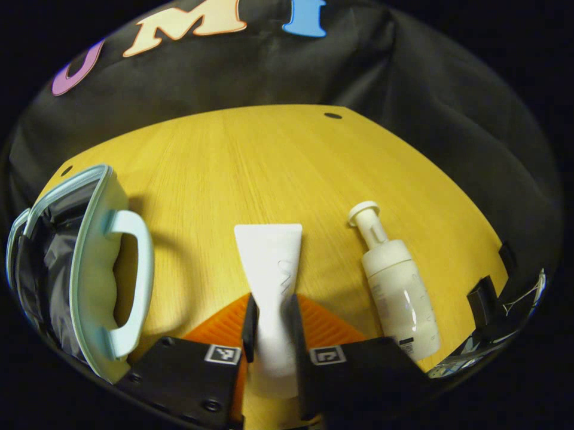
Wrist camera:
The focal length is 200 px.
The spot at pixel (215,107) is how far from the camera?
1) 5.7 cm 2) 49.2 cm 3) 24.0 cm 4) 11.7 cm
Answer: 2
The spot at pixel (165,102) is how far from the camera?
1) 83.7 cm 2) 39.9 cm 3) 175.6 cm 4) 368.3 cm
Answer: 2
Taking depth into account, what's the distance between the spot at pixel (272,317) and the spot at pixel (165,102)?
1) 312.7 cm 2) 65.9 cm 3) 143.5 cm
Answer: 2
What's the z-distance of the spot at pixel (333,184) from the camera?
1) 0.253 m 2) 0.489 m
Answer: 1
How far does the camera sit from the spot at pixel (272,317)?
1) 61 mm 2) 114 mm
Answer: 2
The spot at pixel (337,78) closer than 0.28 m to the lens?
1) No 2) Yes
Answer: 1
